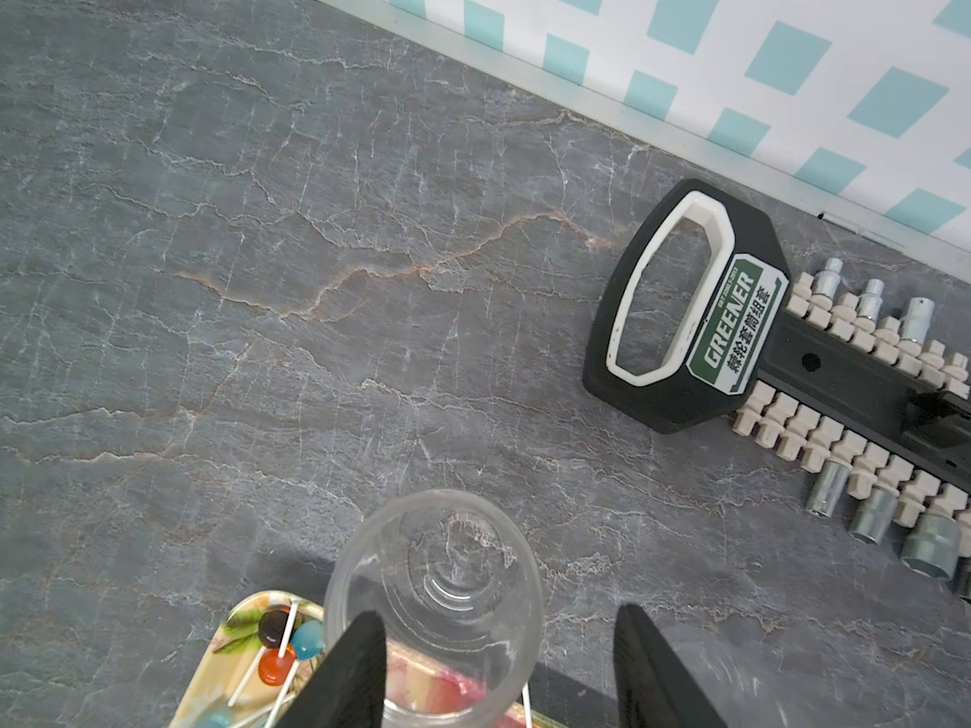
fingertips → the socket rack near x=837, y=391 ... 22 cm
